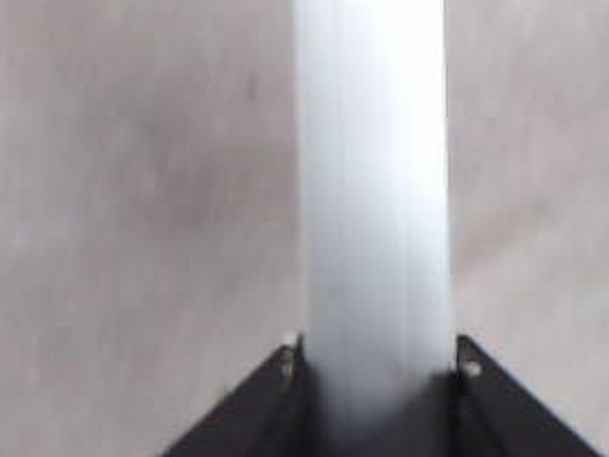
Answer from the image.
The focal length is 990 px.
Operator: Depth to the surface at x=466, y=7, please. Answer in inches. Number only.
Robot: 15.8
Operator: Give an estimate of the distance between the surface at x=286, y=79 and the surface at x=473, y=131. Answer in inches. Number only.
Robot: 3.0
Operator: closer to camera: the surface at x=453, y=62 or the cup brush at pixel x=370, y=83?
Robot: cup brush at pixel x=370, y=83
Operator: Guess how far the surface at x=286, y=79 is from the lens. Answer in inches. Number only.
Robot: 15.4
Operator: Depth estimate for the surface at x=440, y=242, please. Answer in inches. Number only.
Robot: 4.6
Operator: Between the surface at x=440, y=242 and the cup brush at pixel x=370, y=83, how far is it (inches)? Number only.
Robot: 0.8
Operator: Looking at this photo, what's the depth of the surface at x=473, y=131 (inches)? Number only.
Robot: 15.1
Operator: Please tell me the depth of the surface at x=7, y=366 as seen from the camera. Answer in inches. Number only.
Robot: 14.2
